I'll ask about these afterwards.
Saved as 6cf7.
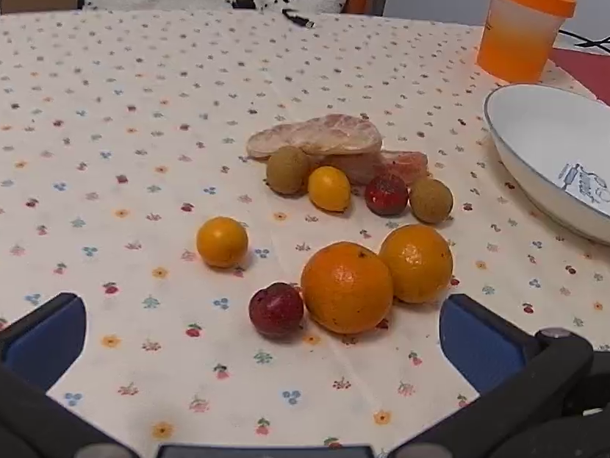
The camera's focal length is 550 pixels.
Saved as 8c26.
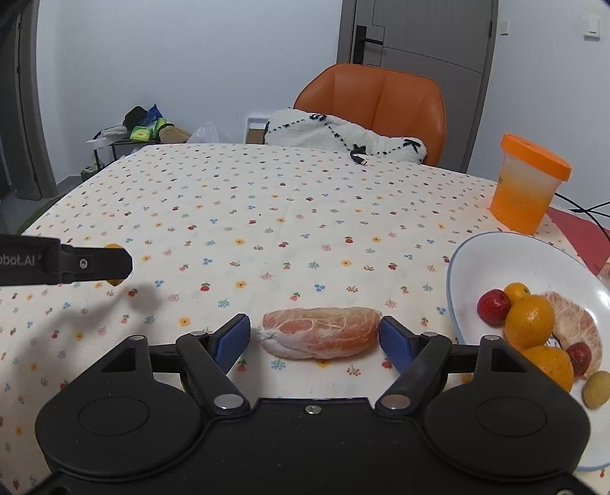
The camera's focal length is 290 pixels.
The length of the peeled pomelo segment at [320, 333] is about 6.1 cm.
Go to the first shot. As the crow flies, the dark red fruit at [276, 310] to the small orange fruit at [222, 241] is 4.9 cm.
